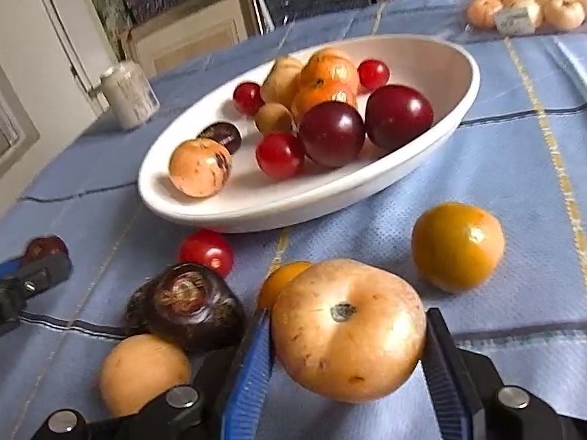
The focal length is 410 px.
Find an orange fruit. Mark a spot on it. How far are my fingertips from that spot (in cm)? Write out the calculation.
Where the fingertips would meet: pixel (349, 331), depth: about 12.9 cm
Orange fruit: pixel (457, 241), depth: about 15.4 cm
Ahead = object depth - fingertip depth = 15.4 - 12.9 = 2.5 cm
Right of the fingertips: about 4.2 cm
Down from the fingertips: about -2.8 cm
Straight-line distance = sqrt(ahead^2 + right^2 + down^2) = sqrt(2.5^2 + 4.2^2 + (-2.8)^2) = 5.6 cm
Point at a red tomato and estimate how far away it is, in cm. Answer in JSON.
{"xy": [209, 250], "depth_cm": 20.8}
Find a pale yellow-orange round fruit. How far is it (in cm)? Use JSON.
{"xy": [143, 367], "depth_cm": 15.7}
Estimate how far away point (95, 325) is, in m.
0.23
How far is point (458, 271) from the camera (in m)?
0.15
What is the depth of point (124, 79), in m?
0.47
